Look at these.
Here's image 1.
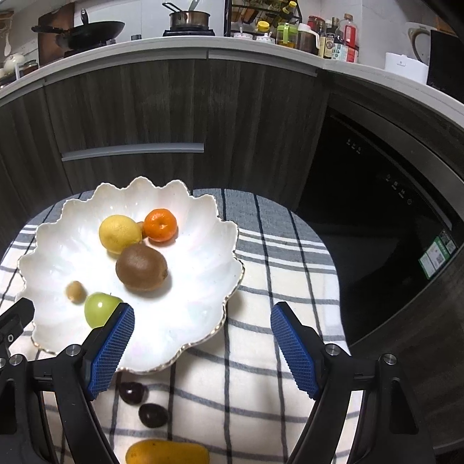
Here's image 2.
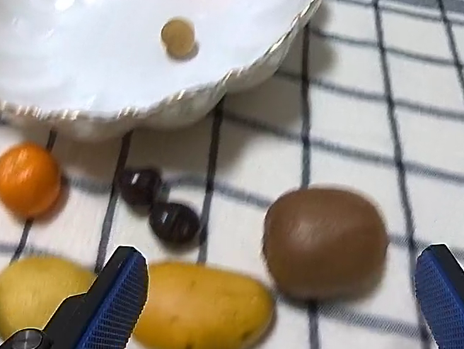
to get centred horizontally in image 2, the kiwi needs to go left.
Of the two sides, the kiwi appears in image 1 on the left.
